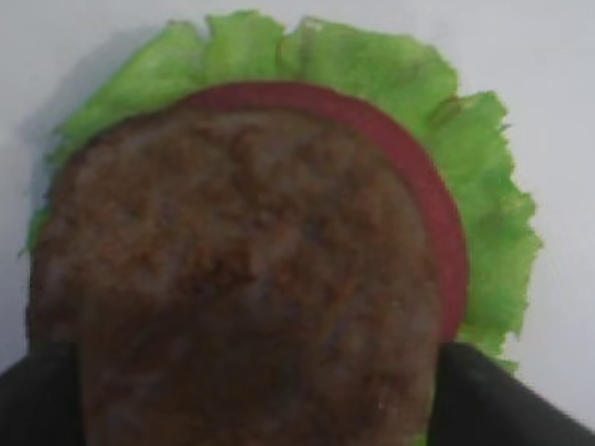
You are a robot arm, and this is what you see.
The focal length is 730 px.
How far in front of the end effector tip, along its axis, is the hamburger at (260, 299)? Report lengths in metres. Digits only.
0.032
